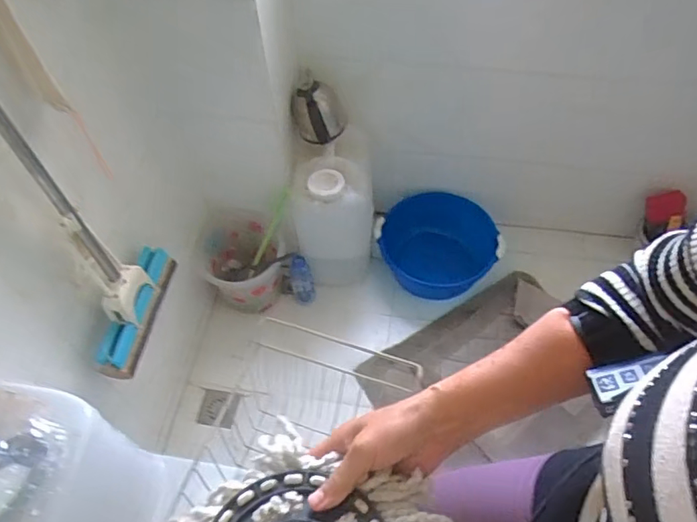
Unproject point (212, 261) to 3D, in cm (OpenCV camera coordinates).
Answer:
(-41.0, 0.1, 158.6)

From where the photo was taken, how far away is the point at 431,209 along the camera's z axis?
5.570 feet

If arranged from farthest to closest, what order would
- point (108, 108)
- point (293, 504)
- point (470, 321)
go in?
point (470, 321) > point (108, 108) > point (293, 504)

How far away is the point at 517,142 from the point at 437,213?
0.318 metres

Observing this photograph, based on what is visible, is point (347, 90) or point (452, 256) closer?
point (347, 90)

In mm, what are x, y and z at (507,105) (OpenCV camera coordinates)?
(442, -432, 1465)

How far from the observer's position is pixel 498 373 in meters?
0.440

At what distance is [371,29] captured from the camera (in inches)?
53.16

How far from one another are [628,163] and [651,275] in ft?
4.452

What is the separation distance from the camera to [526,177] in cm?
163.3

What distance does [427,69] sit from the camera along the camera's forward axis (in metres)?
1.365

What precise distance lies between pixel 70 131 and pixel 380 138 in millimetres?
820

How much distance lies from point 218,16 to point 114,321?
0.699 metres

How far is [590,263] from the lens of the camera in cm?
168.0

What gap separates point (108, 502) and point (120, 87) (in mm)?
862

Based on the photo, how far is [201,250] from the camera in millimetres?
1564

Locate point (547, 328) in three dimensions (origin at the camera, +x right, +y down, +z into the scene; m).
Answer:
(0.168, 0.057, 0.442)

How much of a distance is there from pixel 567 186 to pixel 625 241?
0.277m

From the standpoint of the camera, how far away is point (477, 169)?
163.4 cm

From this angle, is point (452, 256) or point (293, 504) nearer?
point (293, 504)

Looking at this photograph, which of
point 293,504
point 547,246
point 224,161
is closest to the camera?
point 293,504

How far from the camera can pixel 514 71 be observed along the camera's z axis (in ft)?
4.518

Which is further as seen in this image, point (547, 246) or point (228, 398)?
point (547, 246)
